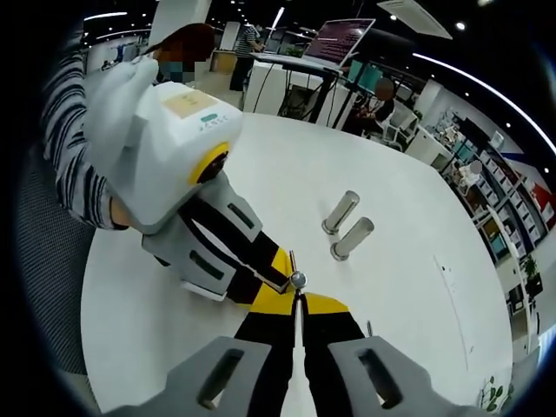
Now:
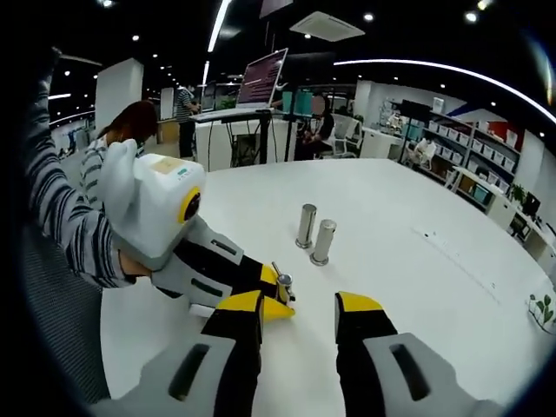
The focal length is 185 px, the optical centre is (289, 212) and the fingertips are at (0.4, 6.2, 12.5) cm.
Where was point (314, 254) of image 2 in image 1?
[337, 245]
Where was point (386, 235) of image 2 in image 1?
[409, 253]
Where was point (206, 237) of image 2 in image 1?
[223, 198]
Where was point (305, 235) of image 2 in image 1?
[335, 221]
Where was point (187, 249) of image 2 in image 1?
[195, 210]
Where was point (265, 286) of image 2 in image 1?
[273, 274]
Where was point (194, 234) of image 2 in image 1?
[209, 192]
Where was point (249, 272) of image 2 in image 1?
[261, 253]
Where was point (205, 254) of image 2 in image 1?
[216, 219]
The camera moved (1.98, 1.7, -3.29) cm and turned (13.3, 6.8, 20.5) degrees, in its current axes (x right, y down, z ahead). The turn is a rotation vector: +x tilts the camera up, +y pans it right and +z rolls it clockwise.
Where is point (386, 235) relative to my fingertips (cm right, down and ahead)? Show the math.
In image 1: (409, 253)
Lens distortion: too large to triangulate
Depth ≈ 31.0 cm
Right of the camera ≈ 18.1 cm
Down from the camera ≈ 4.4 cm
From the fingertips = (right, down, depth) − fingertips = (18.1, 4.4, 31.0) − (0.4, 6.2, 12.5) = (17.7, -1.8, 18.5) cm
If I closed now, would that point be between the fingertips? no
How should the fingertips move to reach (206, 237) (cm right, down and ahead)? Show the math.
In image 1: (223, 198)
Lens distortion: small
Without the rotation = (223, 198) rotated by (-13.3, -6.8, -20.5) degrees = (203, 271)
Parallax in y = 271 − 237 = 34 px
Pixels from centre = 271 − 212 = 59 px
Depth = (focal length × move down − pixels from centre × move ahead) ÷ parallax = (185 × 1.7 − 59 × (-3.29)) ÷ 34 = (314.5 − (-194.11)) ÷ 34 = 508.61 ÷ 34 = 15.0 cm
Right of the camera ≈ -7.3 cm
Down from the camera ≈ 2.2 cm
From the fingertips = (right, down, depth) − fingertips = (-7.3, 2.2, 15.0) − (0.4, 6.2, 12.5) = (-7.7, -4.0, 2.5) cm
If I closed now, would that point be between the fingertips? no
